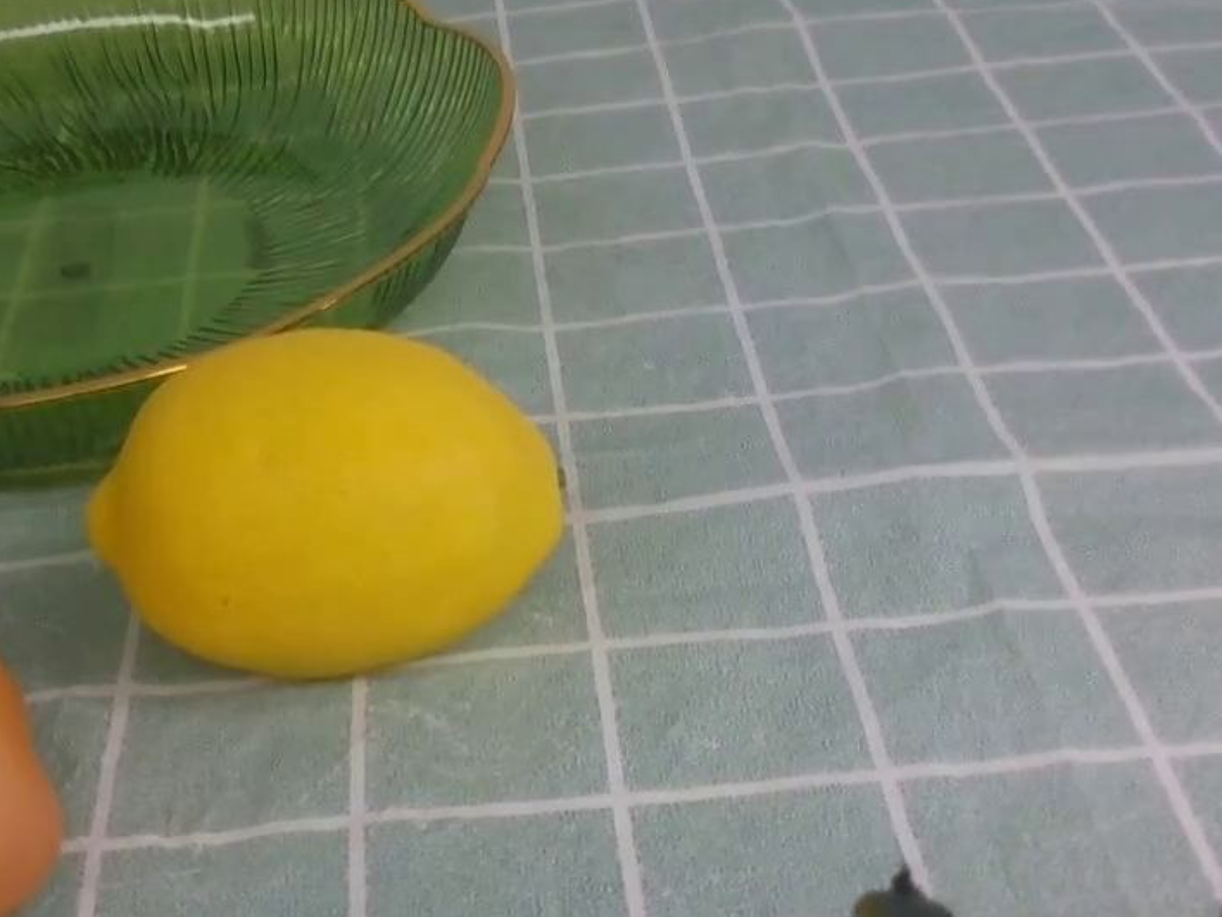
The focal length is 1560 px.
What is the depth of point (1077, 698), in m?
0.292
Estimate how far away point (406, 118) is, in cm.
45.6
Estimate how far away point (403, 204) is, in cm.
43.6
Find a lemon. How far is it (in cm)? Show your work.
Location: (328, 496)
Opposite edges: (97, 553), (552, 451)
Apparent size = sqrt((552 - 97)^2 + (553 - 451)^2) = 466 px
Physical size ≈ 9.0 cm
Distance from the camera = focal length * physical size / apparent size = 1560 * 9.0 / 466 = 30.1 cm
